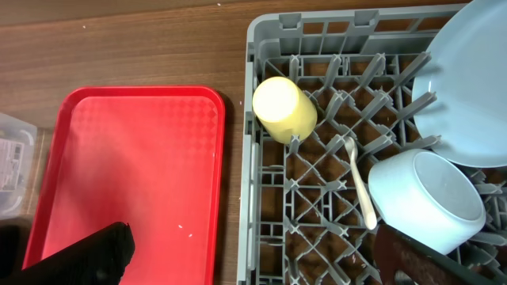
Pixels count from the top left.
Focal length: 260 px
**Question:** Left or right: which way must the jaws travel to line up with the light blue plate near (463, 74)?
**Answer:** That's right.

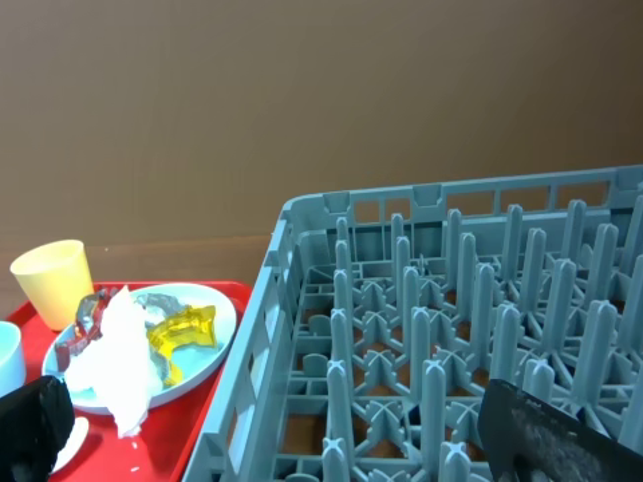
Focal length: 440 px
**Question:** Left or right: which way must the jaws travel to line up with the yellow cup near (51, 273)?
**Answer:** That's left.

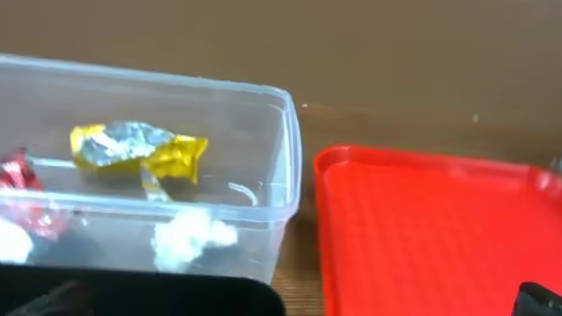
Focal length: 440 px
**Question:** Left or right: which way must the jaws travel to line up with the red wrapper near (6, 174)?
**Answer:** That's left.

